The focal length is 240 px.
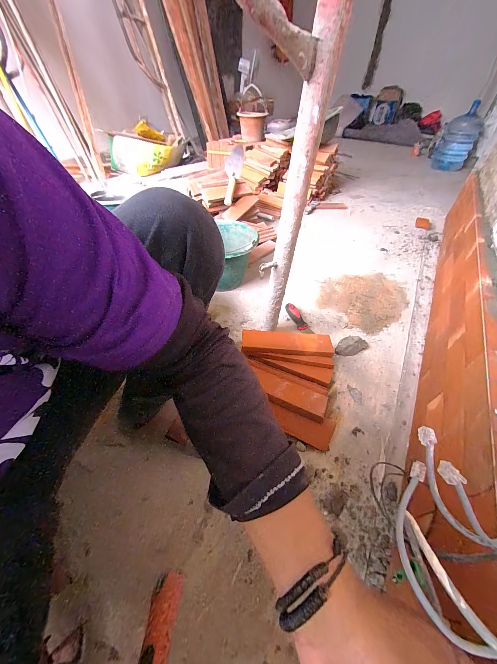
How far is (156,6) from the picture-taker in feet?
4.929

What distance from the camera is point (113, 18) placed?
59.93 inches

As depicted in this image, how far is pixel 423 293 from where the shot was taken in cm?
90.8

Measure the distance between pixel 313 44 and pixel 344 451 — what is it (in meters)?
0.641

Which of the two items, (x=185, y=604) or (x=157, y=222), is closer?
(x=157, y=222)

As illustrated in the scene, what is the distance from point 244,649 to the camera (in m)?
0.336

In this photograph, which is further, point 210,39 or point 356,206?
point 210,39

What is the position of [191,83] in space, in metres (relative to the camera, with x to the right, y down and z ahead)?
(-0.439, -1.907, 1.808)

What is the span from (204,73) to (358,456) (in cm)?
259.3

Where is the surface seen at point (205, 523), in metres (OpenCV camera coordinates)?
(-0.073, 0.325, 0.425)

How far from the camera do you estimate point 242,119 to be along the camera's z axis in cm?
166.4

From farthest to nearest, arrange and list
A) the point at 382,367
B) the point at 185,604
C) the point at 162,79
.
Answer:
the point at 162,79
the point at 382,367
the point at 185,604

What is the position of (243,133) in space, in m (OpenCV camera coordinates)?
(-0.039, -1.481, 1.774)

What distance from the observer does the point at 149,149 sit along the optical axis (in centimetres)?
172.1

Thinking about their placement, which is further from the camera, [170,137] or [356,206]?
[170,137]

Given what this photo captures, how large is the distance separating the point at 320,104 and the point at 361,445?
60.0 cm

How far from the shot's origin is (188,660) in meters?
0.329

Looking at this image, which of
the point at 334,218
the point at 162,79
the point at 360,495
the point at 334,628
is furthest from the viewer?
the point at 162,79

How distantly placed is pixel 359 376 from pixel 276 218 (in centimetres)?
102.9

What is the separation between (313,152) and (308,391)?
0.442 meters

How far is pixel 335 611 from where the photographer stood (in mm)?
151

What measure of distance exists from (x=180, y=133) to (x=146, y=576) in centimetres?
267.2

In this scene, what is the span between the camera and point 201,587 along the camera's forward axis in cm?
37.1
